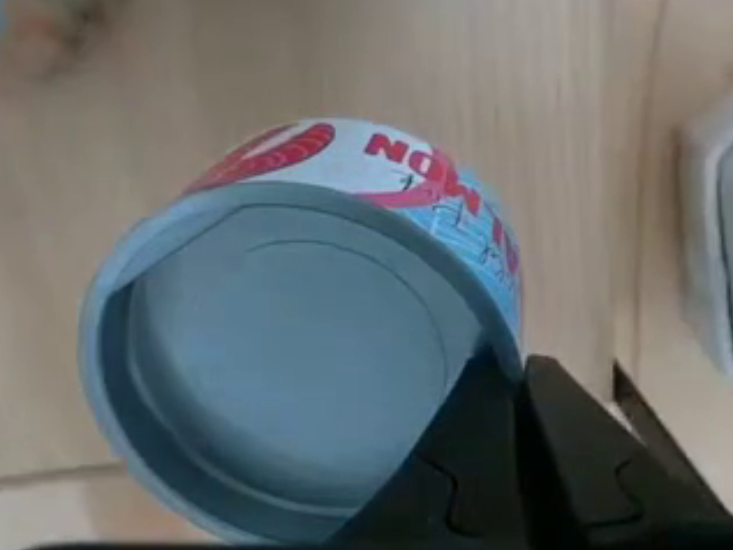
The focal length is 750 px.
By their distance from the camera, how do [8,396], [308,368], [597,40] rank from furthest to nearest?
[8,396] > [597,40] > [308,368]

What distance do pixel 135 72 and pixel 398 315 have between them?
3.63 inches

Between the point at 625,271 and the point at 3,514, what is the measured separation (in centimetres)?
21.8

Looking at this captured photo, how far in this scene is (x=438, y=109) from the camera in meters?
0.172

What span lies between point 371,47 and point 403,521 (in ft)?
0.414

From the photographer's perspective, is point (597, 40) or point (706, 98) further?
point (706, 98)

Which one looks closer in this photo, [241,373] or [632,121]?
[241,373]

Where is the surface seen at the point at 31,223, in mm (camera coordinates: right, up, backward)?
(-76, 12, -176)

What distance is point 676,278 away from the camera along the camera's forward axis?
0.238 m

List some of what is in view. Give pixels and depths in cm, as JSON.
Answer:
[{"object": "red-labelled can", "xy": [297, 357], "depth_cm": 11.6}]

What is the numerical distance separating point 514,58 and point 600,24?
21mm

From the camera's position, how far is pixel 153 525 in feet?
0.845

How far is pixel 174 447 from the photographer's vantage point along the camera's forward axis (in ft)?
0.395

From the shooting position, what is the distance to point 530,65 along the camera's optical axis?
17.0 centimetres

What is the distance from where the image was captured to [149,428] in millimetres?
118

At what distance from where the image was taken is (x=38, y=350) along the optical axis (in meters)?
0.186

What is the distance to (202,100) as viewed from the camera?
168 millimetres

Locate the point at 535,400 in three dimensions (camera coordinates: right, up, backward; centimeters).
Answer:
(2.0, -1.5, -8.7)
